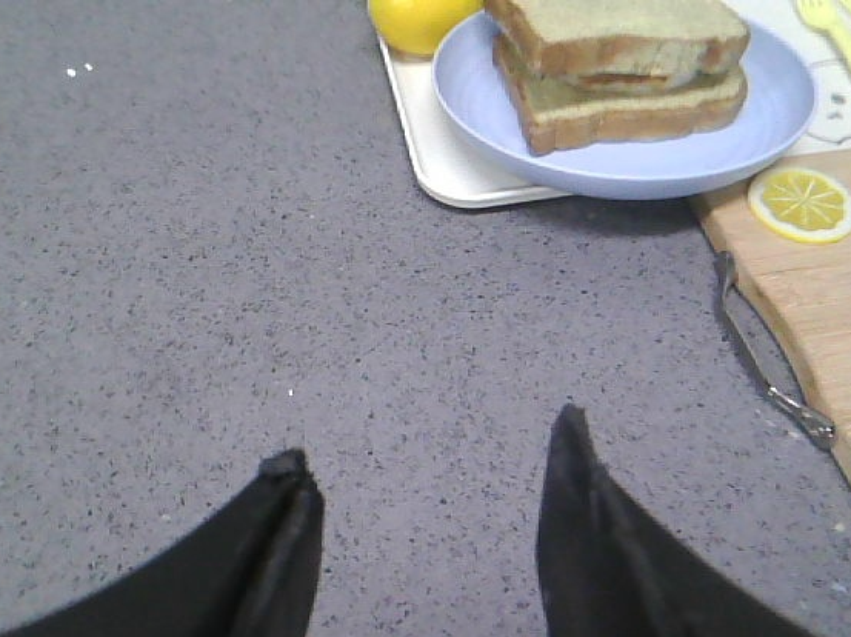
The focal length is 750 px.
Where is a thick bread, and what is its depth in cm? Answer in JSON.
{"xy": [560, 116], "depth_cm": 42.9}
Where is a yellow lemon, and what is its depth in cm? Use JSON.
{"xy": [797, 200], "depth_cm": 41.5}
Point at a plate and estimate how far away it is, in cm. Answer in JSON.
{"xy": [471, 88], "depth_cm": 48.5}
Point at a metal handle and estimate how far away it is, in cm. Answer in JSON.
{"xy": [817, 426], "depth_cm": 33.8}
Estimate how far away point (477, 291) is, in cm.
40.0
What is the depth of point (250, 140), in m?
0.475
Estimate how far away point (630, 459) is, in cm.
33.8
